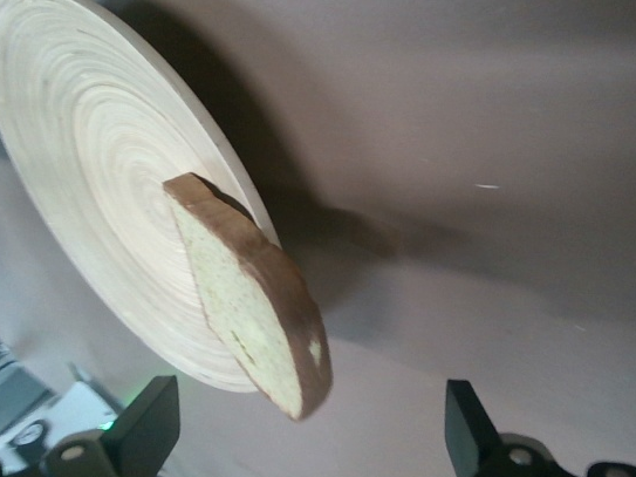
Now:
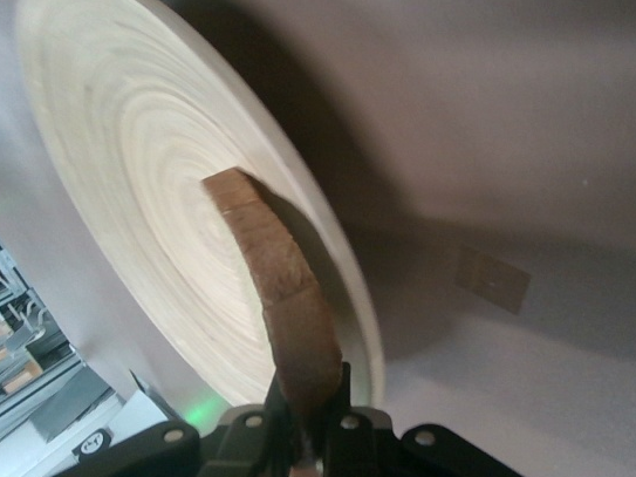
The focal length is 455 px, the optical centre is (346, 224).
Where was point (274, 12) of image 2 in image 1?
[208, 29]
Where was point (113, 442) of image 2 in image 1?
[54, 435]
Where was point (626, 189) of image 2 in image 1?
[447, 163]
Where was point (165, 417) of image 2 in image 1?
[106, 407]
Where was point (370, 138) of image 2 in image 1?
[283, 129]
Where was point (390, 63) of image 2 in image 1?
[294, 73]
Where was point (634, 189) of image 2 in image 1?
[452, 163]
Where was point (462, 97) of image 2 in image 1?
[343, 99]
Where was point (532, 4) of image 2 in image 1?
[381, 37]
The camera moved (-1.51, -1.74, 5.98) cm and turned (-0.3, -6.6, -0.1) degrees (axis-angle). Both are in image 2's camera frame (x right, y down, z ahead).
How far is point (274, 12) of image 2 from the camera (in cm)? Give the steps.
Same point in image 1: (208, 29)
Lens distortion: small
Corrected for the turn = (208, 29) rotated by (0.3, 6.6, 0.1) degrees = (264, 31)
Shift in y = 31 - 12 = 19 px
Pixels from centre = 31 - 224 = -193 px
Depth = (focal length * move down - pixels from centre * move ahead) / shift = (455 * (-1.74) - (-193) * 5.98) / 19 = (-791.7 - (-1154.14)) / 19 = 362.44 / 19 = 19.1 cm
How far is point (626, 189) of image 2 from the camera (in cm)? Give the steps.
Same point in image 1: (447, 163)
Lens distortion: small
Corrected for the turn = (447, 163) rotated by (0.3, 6.6, 0.1) degrees = (504, 159)
Shift in x = 504 - 626 = -122 px
Pixels from centre = 504 - 346 = 158 px
Depth = (focal length * move right - pixels from centre * move ahead) / shift = (455 * (-1.51) - 158 * 5.98) / (-122) = (-687.05 - 944.84) / (-122) = -1631.89 / (-122) = 13.4 cm
